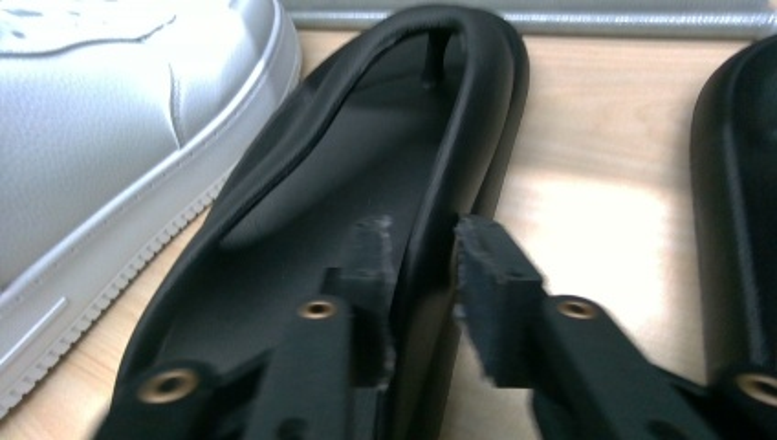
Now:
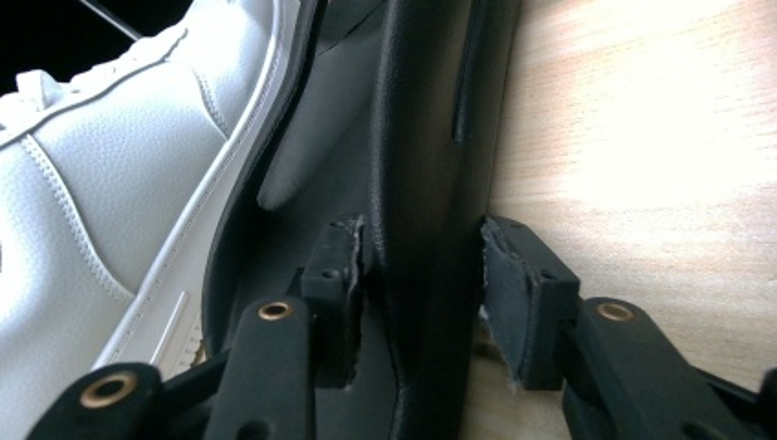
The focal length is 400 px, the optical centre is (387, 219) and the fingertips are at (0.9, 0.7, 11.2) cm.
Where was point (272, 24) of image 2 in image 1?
[265, 48]
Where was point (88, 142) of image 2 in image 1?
[16, 103]
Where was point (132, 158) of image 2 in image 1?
[65, 138]
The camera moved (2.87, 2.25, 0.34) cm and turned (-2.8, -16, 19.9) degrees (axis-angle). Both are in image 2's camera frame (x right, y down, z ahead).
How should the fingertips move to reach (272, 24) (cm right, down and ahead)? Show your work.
In image 1: (265, 48)
Lens distortion: small
Without the rotation = (265, 48) rotated by (2.8, 16, -19.9) degrees = (326, 67)
Disparity in x = 326 - 272 = 54 px
Pixels from centre = 326 - 387 = -61 px
Depth = (focal length × move right - pixels from centre × move ahead) / disparity = (400 × 2.87 - (-61) × 0.34) / 54 = (1148 - (-20.74)) / 54 = 1168.74 / 54 = 21.6 cm
Right of the camera = (x - centre x) × depth / focal length = (272 - 387) × 21.6 / 400 = -6.2 cm
Down from the camera = (y - centre y) × depth / focal length = (24 - 219) × 21.6 / 400 = -10.5 cm
Offset = (right, down, depth) - fingertips = (-6.2, -10.5, 21.6) - (0.9, 0.7, 11.2) = (-7.1, -11.2, 10.4) cm
Between the fingers? no
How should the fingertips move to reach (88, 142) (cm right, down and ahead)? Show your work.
In image 1: (16, 103)
Lens distortion: small
Without the rotation = (16, 103) rotated by (2.8, 16, -19.9) degrees = (166, 199)
Disparity in x = 166 - 88 = 78 px
Pixels from centre = 166 - 387 = -221 px
Depth = (focal length × move right - pixels from centre × move ahead) / disparity = (400 × 2.87 - (-221) × 0.34) / 78 = (1148 - (-75.14)) / 78 = 1223.14 / 78 = 15.7 cm
Right of the camera ≈ -11.9 cm
Down from the camera ≈ -3.1 cm
Offset = (right, down, depth) - fingertips = (-11.9, -3.1, 15.7) - (0.9, 0.7, 11.2) = (-12.8, -3.8, 4.5) cm
Between the fingers? no
